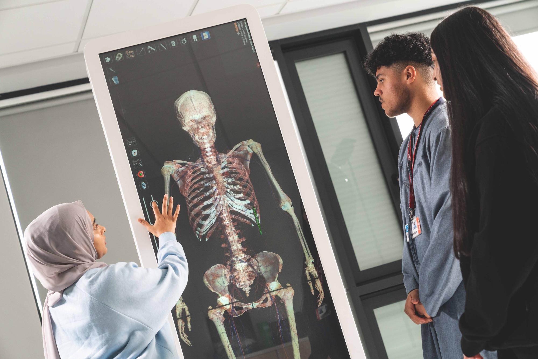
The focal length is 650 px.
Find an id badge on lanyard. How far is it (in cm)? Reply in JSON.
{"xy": [411, 190], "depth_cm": 195.2}
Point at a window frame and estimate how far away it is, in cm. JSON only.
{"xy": [313, 145], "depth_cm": 323.3}
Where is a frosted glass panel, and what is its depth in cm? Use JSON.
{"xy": [351, 159], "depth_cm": 327.2}
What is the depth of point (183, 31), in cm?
194.5
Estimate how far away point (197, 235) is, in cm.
188.2
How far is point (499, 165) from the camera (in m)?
1.416
